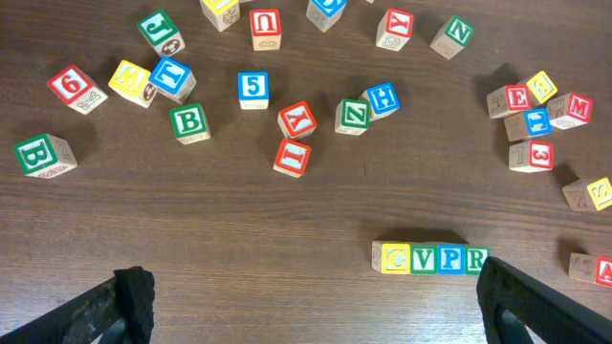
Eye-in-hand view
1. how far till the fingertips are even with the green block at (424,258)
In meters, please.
Roughly 0.177m ahead of the tips.
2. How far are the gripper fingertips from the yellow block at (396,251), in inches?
Roughly 9.6in.
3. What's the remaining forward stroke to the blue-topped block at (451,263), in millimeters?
I'd say 178mm.
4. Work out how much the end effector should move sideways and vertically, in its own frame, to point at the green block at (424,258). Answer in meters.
Shift 0.122m to the right and 0.147m down.
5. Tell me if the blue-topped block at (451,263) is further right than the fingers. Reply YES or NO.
YES
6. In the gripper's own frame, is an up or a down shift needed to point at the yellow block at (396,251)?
The gripper should go down.
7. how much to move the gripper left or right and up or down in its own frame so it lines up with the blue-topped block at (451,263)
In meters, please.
Go 0.152m to the right and 0.155m down.
